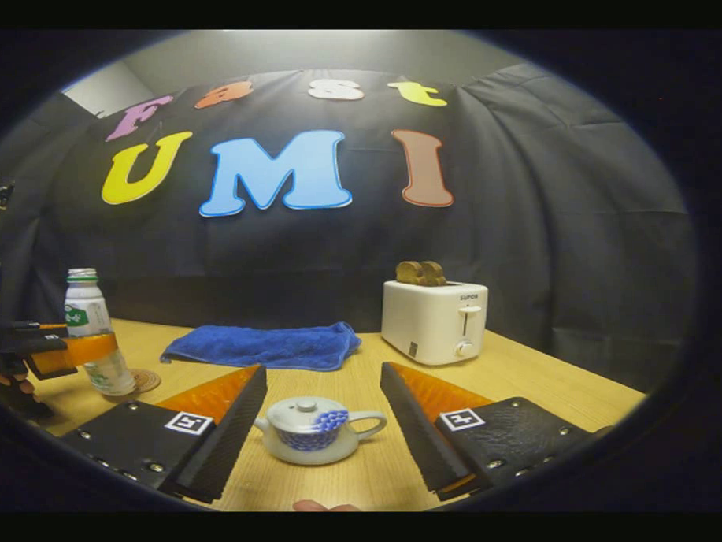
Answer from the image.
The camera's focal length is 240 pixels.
> depth from camera for the blue cloth at column 265, row 346
Use cm. Return JSON.
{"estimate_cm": 38.7}
> Compute the depth of the teapot at column 313, row 439 in camera coordinates. Use cm. Return JSON.
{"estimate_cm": 13.0}
> Is it the case that the coaster at column 144, row 379 lies farther from the camera than the toaster at column 435, row 319? Return JSON.
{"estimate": false}
> Which sits further from the lens, the spot at pixel column 316, row 380 or the spot at pixel column 469, row 404? Return JSON.
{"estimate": "spot at pixel column 316, row 380"}
